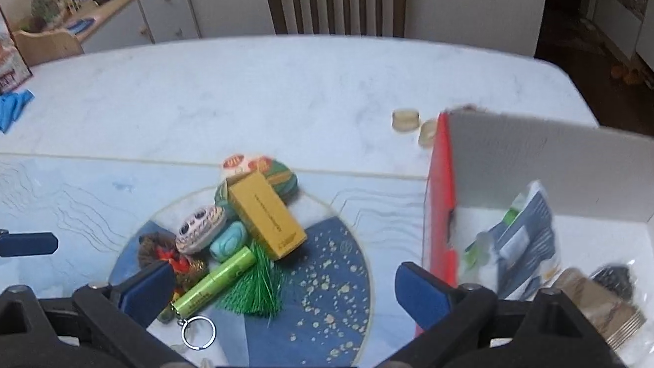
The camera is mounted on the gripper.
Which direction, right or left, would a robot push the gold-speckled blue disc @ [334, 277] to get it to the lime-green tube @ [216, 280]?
Left.

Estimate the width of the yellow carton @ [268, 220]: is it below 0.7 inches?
No.

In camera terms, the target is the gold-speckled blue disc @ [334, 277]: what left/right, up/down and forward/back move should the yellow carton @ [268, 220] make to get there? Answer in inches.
2.2 inches to the right, 1.9 inches down, 0.1 inches forward.

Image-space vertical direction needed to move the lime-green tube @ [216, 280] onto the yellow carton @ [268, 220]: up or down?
Up.

